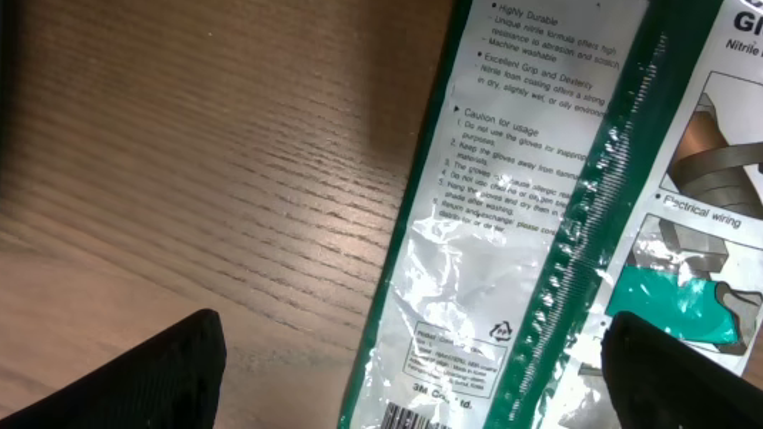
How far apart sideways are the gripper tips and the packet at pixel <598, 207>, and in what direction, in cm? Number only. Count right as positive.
+6
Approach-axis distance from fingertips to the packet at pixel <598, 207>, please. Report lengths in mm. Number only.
64
